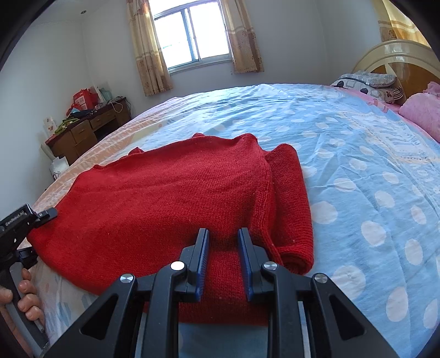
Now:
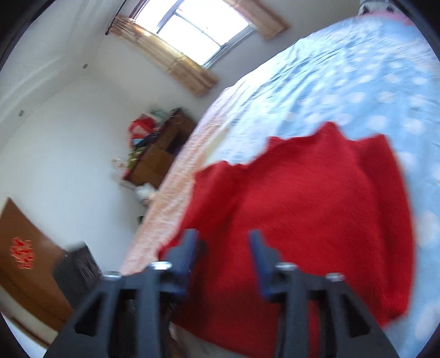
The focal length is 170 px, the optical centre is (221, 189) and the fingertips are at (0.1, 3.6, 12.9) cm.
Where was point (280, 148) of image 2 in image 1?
[201, 141]
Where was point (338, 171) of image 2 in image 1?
[245, 161]
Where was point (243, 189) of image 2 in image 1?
[156, 162]
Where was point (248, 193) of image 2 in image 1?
[161, 165]
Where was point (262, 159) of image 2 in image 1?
[182, 145]
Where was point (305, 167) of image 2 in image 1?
[217, 156]
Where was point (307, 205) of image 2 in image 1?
[211, 176]
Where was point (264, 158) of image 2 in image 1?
[184, 145]
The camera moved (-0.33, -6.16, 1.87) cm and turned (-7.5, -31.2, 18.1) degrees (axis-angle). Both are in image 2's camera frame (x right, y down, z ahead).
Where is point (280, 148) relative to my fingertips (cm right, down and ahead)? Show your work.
Match in image 1: (201, 141)
Lens distortion: small
Corrected for the turn = (201, 141) rotated by (7.5, 31.2, -18.1) degrees = (278, 106)
Shift in y = 106 - 148 = -42 px
Pixels from centre = 106 - 189 = -83 px
Depth = (focal length × move down - pixels from centre × move ahead) / shift = (170 × (-6.16) - (-83) × 1.87) / (-42) = (-1047.2 - (-155.21)) / (-42) = -891.99 / (-42) = 21.2 cm
Right of the camera ≈ 7.9 cm
Down from the camera ≈ -5.4 cm
From the fingertips = (right, down, depth) - fingertips = (7.9, -5.4, 21.2) - (0.1, 3.6, 12.9) = (7.8, -9.0, 8.3) cm
Would the fingertips close on that exact spot? no
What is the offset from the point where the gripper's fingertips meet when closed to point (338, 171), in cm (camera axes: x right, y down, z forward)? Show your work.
Match in image 1: (245, 161)
Lens distortion: large, but it has little effect on this depth
Corrected for the turn = (245, 161) rotated by (7.5, 31.2, -18.1) degrees = (342, 101)
Shift in y = 101 - 171 = -70 px
Pixels from centre = 101 - 189 = -88 px
Depth = (focal length × move down - pixels from centre × move ahead) / shift = (170 × (-6.16) - (-88) × 1.87) / (-70) = (-1047.2 - (-164.56)) / (-70) = -882.64 / (-70) = 12.6 cm
Right of the camera ≈ 10.6 cm
Down from the camera ≈ -1.7 cm
From the fingertips = (right, down, depth) - fingertips = (10.6, -1.7, 12.6) - (0.1, 3.6, 12.9) = (10.5, -5.3, -0.3) cm
Would the fingertips close on that exact spot? no
